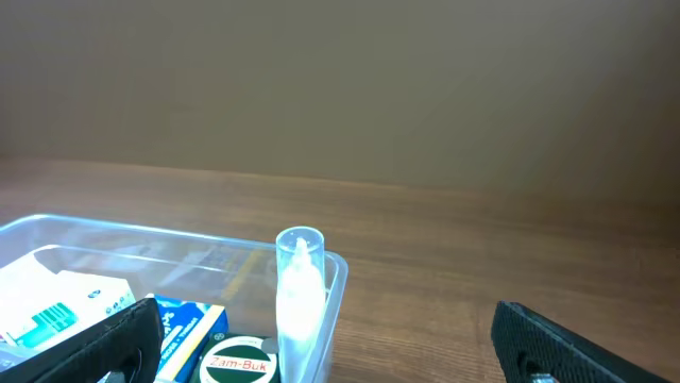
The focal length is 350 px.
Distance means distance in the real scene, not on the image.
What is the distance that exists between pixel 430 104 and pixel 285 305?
43.6cm

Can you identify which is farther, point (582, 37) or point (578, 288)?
point (582, 37)

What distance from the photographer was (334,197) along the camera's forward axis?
0.587m

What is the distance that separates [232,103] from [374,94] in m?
0.257

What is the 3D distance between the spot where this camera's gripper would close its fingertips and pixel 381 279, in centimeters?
31.3

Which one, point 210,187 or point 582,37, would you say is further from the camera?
point 210,187

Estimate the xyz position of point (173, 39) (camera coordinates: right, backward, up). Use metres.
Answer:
(-0.281, -0.590, 0.259)

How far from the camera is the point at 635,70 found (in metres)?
0.486

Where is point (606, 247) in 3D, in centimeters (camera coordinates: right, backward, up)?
(36.0, -45.6, -7.6)

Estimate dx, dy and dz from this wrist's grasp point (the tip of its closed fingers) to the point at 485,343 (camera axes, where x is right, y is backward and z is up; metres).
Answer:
(0.137, -0.221, -0.106)

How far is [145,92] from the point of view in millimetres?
644

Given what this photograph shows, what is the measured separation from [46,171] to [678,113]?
110.5cm

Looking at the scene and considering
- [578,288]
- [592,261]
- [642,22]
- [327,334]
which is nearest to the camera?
[327,334]

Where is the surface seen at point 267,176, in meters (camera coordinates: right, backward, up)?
(-0.135, -0.667, 0.027)

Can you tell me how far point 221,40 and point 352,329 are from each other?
19.70 inches

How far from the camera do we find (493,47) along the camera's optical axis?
1.660ft

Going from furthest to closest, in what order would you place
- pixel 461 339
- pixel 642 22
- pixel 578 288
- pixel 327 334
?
1. pixel 642 22
2. pixel 578 288
3. pixel 461 339
4. pixel 327 334

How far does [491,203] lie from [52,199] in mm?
736

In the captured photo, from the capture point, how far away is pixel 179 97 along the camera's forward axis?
2.087 feet

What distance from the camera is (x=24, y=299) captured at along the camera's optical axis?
292 millimetres

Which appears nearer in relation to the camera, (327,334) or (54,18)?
(327,334)

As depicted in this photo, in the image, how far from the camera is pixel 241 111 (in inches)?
24.60

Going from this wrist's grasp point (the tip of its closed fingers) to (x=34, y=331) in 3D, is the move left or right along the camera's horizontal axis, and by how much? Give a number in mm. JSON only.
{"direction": "left", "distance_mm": 238}

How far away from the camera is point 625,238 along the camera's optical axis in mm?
475

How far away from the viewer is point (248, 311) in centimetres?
33.8

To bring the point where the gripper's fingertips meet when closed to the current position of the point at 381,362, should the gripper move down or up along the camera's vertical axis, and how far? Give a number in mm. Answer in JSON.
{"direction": "down", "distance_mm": 114}

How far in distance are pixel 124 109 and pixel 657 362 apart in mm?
844
